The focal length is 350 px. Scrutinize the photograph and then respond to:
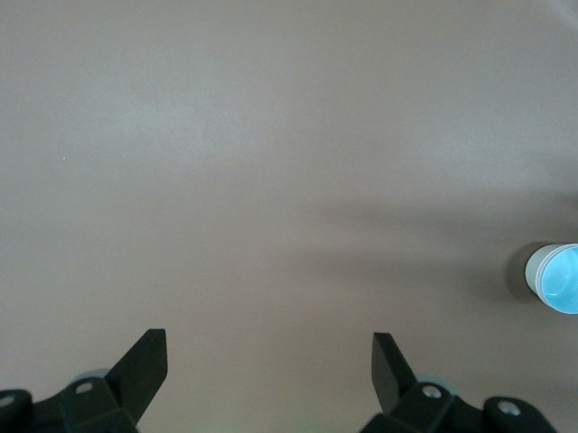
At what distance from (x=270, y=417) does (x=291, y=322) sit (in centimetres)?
19.6

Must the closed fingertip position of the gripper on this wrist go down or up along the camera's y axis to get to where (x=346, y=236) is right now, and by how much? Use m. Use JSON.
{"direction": "up", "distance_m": 0.033}

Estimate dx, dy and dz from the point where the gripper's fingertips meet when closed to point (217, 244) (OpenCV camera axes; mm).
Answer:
(-121, -19, 453)

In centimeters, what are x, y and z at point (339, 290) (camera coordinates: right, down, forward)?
(8.5, 12.6, 63.3)

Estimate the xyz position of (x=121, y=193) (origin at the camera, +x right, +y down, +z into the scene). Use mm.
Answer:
(-294, -46, 601)

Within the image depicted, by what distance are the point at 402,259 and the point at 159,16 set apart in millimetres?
578

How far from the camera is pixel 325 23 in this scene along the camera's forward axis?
568mm

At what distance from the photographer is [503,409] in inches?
3.79

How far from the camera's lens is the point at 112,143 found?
58.9cm

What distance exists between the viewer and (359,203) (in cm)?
61.1

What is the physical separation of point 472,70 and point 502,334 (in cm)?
47.9

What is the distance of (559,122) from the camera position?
1.965 ft

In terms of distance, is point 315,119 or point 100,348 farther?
point 100,348

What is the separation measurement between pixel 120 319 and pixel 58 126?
1.154 feet

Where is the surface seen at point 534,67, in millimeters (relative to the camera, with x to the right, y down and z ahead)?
(409, -259, 585)

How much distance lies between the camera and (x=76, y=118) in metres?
0.58

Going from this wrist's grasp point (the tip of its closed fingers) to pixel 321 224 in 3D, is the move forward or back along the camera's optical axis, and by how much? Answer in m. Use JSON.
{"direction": "forward", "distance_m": 0.451}

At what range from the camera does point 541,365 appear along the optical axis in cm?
65.9

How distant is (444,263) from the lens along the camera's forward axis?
63.0cm

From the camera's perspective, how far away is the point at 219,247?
618mm

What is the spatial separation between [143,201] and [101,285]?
0.17 meters

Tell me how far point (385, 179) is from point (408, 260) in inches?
5.95

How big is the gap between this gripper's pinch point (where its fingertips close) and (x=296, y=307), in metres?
0.48

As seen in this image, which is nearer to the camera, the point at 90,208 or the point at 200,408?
the point at 90,208
